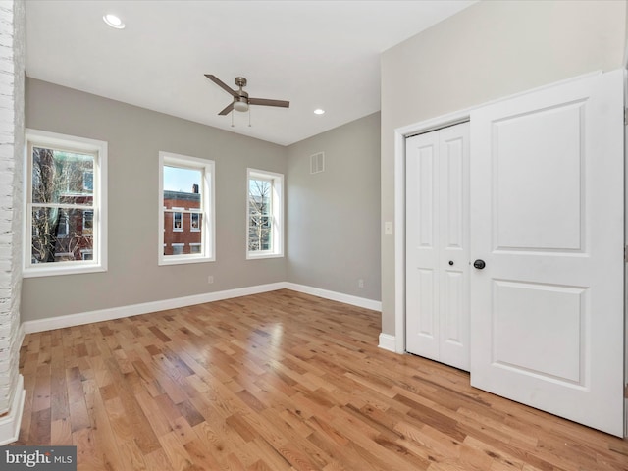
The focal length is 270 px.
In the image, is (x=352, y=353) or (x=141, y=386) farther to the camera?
(x=352, y=353)

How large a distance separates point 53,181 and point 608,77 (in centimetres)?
555

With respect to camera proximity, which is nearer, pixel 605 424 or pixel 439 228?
pixel 605 424

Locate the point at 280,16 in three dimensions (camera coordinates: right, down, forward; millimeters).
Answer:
(-300, -1943, 2406)

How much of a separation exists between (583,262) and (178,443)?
2.71 m

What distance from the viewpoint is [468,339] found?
7.65 ft

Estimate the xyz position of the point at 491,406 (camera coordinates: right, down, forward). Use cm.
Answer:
(125, 121, 192)

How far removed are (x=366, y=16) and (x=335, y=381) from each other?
3.16 metres

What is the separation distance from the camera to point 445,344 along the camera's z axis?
2471 mm

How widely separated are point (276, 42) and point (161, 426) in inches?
132

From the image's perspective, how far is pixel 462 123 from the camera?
7.80 ft

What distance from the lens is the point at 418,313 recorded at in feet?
8.74

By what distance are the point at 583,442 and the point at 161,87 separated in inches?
202

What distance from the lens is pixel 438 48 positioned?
2453 mm

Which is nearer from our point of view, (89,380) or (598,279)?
(598,279)

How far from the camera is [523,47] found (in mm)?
1983

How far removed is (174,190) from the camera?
4.55 metres

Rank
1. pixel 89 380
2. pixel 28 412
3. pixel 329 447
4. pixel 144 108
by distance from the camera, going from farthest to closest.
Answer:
1. pixel 144 108
2. pixel 89 380
3. pixel 28 412
4. pixel 329 447

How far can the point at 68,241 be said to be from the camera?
3666 millimetres

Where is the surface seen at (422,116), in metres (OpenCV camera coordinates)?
(1.02, -1.12, 2.56)

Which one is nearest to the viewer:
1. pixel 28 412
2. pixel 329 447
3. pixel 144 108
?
pixel 329 447

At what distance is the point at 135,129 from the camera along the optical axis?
404 cm

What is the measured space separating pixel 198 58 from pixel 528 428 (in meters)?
4.28
